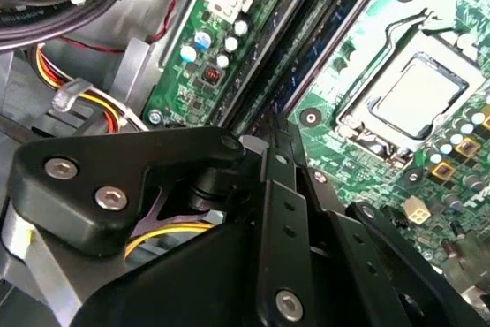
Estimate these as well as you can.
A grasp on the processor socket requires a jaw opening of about 6.5 cm.
